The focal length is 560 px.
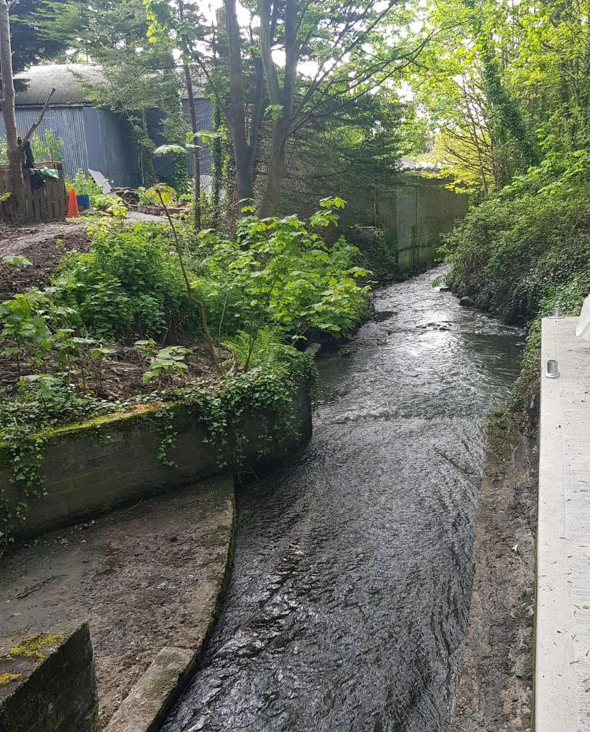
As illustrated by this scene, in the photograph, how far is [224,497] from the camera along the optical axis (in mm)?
5406

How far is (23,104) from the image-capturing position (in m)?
23.8

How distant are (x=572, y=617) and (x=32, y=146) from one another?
22815mm

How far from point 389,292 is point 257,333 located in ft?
35.7

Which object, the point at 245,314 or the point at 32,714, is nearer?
the point at 32,714

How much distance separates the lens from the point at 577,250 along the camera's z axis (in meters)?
11.1

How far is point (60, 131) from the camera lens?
2308 centimetres

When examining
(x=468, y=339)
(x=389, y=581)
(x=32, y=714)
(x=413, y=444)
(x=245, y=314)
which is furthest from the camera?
(x=468, y=339)

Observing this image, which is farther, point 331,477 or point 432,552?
point 331,477

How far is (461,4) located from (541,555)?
1819cm

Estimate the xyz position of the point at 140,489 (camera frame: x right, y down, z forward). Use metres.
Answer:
(-1.46, 1.17, 5.32)

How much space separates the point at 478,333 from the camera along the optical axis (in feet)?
39.7

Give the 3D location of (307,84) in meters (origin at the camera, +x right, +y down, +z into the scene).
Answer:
(0.28, -6.60, 13.17)

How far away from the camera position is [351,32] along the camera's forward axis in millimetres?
11320

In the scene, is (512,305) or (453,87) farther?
(453,87)

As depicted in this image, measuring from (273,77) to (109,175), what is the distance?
14.8 m

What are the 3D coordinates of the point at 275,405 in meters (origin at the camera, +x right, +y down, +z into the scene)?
(-0.21, 0.44, 6.16)

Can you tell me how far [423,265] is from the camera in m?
22.7

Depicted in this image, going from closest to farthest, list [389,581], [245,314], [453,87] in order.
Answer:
[389,581] < [245,314] < [453,87]

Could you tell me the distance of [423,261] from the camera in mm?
22828

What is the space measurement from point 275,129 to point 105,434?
8803 millimetres

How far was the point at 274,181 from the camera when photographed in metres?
11.8

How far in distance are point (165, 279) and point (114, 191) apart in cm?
1448
